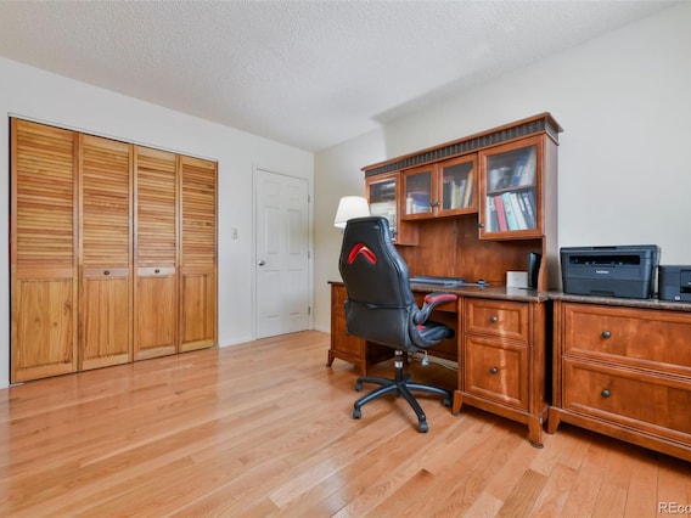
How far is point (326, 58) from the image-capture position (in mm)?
2321

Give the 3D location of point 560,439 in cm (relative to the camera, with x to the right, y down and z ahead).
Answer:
(112, 94, 168)

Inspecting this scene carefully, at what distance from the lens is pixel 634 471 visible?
4.67ft

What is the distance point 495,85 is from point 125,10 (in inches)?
101

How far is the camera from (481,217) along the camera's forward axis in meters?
2.27

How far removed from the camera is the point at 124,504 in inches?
49.4

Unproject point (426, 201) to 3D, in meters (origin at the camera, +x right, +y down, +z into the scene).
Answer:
(0.67, -0.48, 2.66)

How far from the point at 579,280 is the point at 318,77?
2300 mm

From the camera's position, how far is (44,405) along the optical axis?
2.11m

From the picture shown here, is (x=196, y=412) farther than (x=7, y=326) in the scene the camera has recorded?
No

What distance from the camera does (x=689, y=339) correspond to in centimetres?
137

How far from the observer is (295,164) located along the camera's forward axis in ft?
13.7

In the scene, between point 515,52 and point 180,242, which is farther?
point 180,242

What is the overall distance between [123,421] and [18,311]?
1.39 m

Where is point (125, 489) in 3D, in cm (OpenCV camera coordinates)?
(-90, 95, 134)

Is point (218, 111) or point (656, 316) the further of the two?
point (218, 111)

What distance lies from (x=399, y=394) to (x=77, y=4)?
307 cm

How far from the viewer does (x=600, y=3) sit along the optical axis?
1.80 meters

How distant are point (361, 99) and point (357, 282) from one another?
1824mm

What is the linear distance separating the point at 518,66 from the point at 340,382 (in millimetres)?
2721

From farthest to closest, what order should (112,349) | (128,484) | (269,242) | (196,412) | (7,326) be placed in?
(269,242)
(112,349)
(7,326)
(196,412)
(128,484)

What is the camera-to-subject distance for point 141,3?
1860 millimetres

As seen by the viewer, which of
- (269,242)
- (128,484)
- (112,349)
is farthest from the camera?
(269,242)
